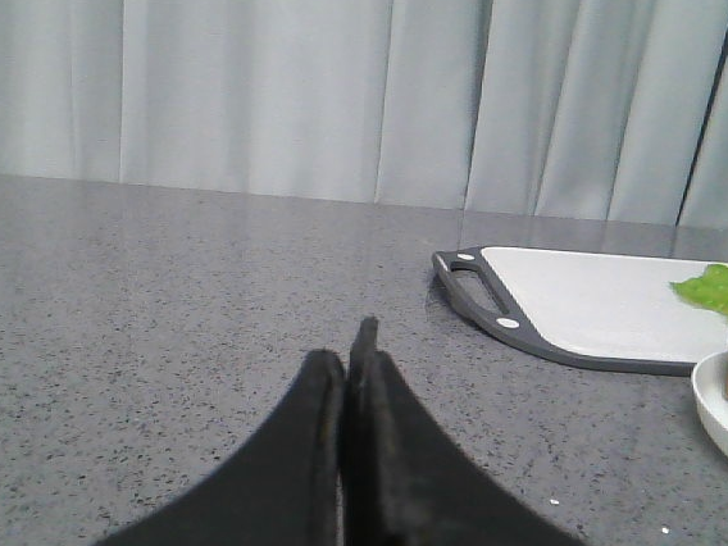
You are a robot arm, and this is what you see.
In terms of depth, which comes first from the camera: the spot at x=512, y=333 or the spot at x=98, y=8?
the spot at x=512, y=333
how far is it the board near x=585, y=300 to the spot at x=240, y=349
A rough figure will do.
276mm
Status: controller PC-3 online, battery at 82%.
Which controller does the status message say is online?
PC-3
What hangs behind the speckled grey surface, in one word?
Curtain
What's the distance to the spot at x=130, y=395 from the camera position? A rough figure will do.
322mm
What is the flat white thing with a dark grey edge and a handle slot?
It looks like a cutting board.
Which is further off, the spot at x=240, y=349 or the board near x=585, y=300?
the board near x=585, y=300
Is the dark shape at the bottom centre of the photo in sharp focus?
No, it looks blurry and blocky.
